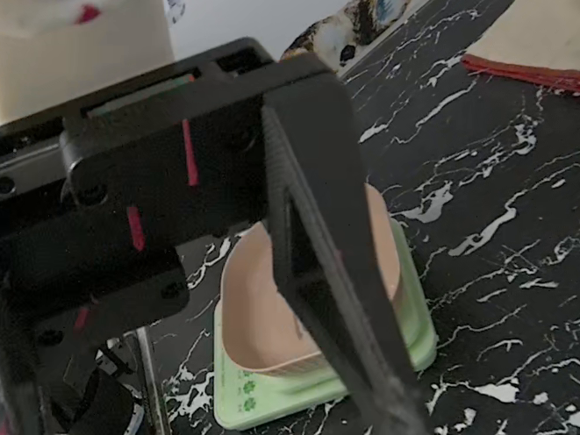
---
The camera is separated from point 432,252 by 50.8 centimetres.
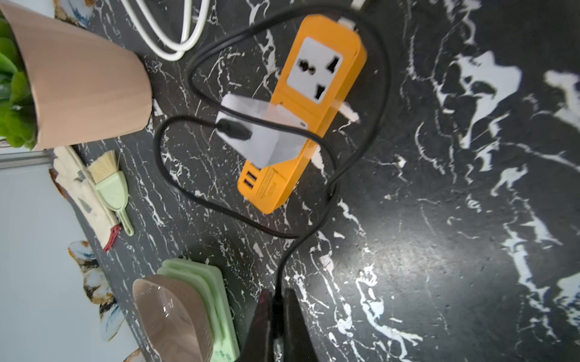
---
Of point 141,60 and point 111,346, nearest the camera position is point 141,60.
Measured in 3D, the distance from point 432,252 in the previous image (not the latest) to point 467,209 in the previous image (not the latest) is 4.1 centimetres.
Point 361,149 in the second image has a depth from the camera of 17.4 centimetres.
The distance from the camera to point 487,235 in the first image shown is 49.3 centimetres.
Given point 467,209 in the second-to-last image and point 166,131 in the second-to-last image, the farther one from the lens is point 467,209 in the second-to-last image.
